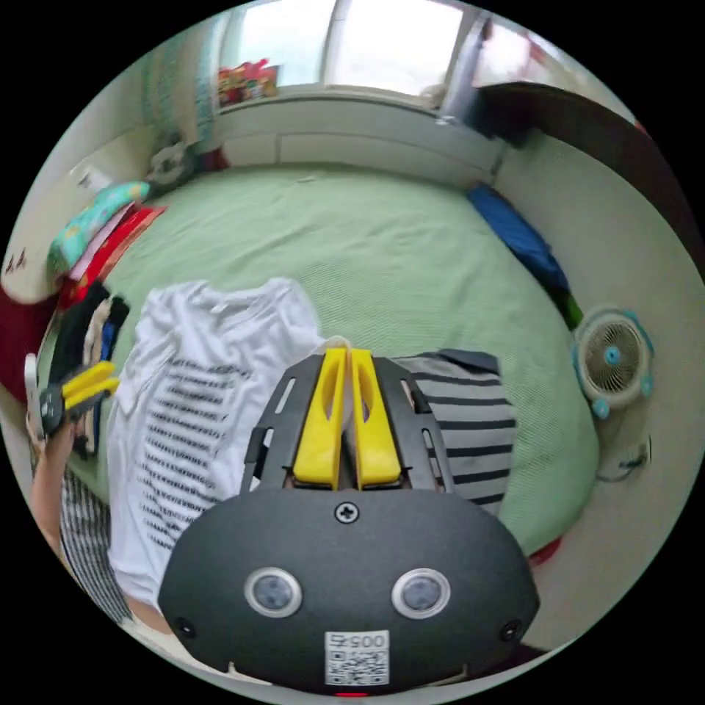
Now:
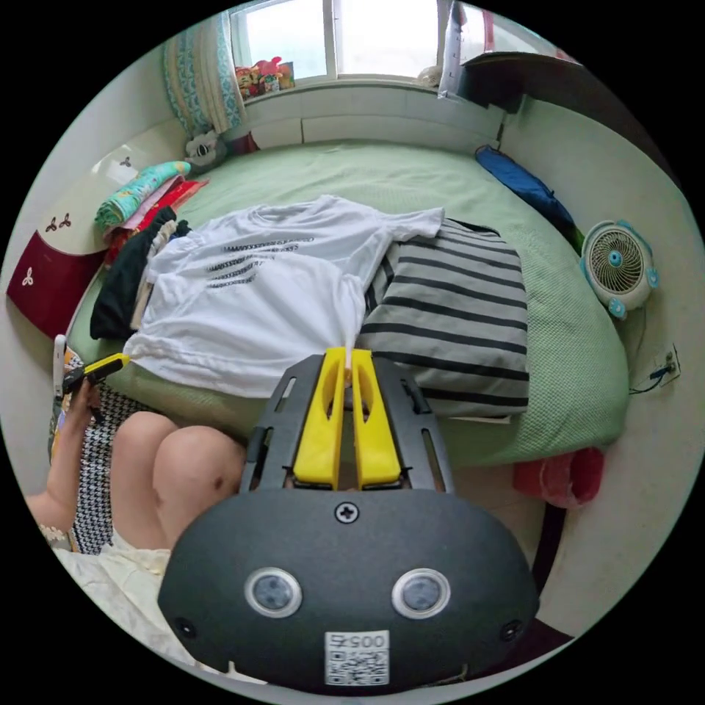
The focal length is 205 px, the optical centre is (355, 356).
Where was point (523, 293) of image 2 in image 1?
[506, 480]
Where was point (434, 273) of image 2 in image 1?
hidden
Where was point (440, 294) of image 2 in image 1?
hidden
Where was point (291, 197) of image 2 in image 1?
[243, 267]
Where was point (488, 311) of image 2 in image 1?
hidden
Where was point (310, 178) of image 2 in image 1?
[271, 230]
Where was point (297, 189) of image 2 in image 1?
[252, 252]
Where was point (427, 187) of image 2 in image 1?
[415, 257]
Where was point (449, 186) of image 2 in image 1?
[441, 253]
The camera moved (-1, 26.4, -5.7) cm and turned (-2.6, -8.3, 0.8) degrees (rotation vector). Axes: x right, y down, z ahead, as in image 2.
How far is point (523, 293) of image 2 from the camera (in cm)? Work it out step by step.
Same point in image 1: (506, 480)
Lens distortion: too large to triangulate
Depth ≈ 24.8 cm
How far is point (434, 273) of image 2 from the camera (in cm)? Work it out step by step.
Same point in image 1: hidden, so can't triangulate
Depth ≈ 25.4 cm
